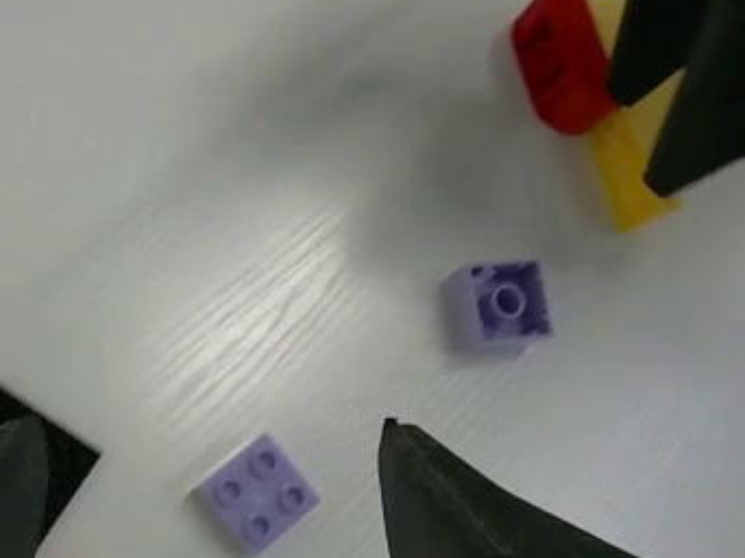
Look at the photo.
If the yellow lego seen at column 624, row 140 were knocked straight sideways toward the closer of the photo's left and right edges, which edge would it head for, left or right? right
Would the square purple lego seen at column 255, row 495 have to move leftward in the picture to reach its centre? no
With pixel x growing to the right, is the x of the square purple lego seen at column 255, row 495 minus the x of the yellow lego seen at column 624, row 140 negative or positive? negative
